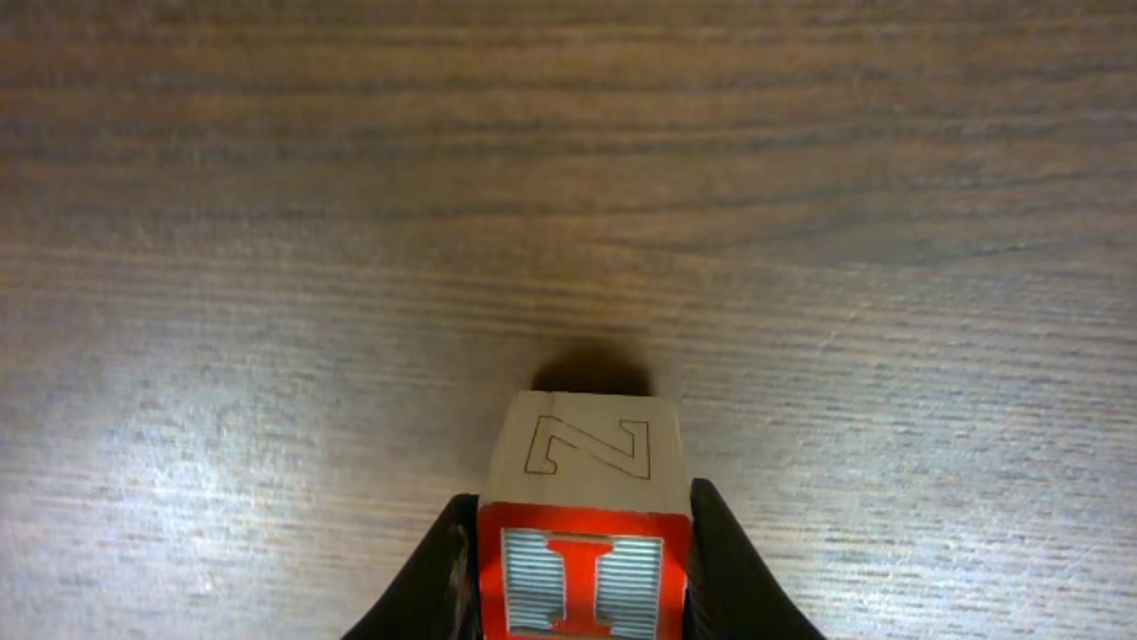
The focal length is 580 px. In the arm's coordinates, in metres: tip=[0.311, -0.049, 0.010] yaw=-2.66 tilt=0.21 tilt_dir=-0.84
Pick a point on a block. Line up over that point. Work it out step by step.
Block: at (587, 504)
Spot straight below the gripper: (563, 525)
Offset right in the picture ≈ 0.004 m
Offset up in the picture ≈ 0.012 m
Picture right, in the arm's axes = (cos(yaw), sin(yaw)) = (cos(-2.66), sin(-2.66)) = (-0.886, -0.463)
Picture up, in the arm's axes = (-sin(yaw), cos(yaw)) = (0.463, -0.886)
Move = offset right · picture right + offset up · picture up = 0.004 · (-0.886, -0.463) + 0.012 · (0.463, -0.886) = (0.002, -0.012) m
Target = tip + move = (0.311, -0.049) + (0.002, -0.012) = (0.313, -0.061) m
Length of the move = √(0.002² + (-0.012)²) = 0.012 m
Lined up to begin with (within 0.02 m)? 0.012 < 0.02, so yes
